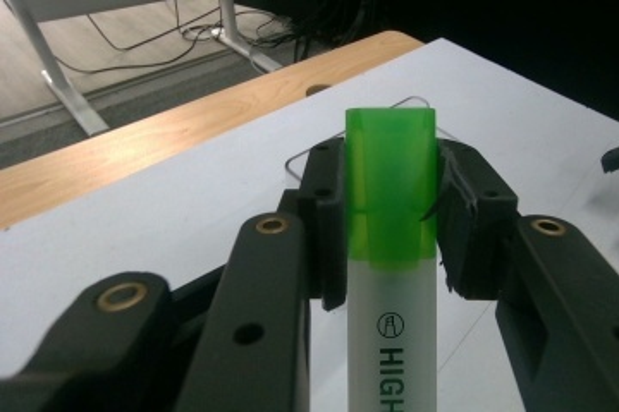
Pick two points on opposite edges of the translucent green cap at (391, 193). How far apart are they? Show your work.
Real size ≈ 4.4 cm
Endpoints: (391, 109), (391, 268)
Size in the image = 268 - 109 = 159 px
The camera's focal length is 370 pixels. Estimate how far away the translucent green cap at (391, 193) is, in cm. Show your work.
Distance = focal length × real size / size in the image = 370 × 4.4 / 159 = 10.2 cm
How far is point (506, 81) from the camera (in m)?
0.540
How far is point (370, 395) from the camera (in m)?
0.108
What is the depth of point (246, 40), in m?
1.856
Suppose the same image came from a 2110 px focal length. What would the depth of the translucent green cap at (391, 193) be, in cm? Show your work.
Distance = focal length × real size / size in the image = 2110 × 4.4 / 159 = 58.4 cm
